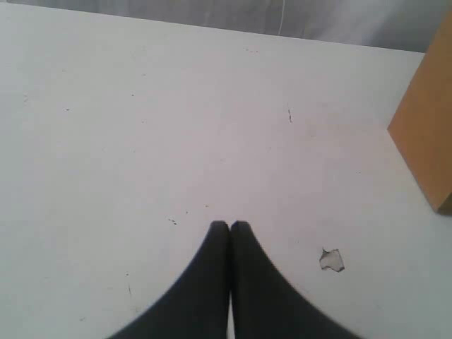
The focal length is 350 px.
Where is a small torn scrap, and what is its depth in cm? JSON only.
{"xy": [330, 259], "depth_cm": 28.8}
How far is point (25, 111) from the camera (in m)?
0.401
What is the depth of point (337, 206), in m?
0.335
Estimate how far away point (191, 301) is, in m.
0.071
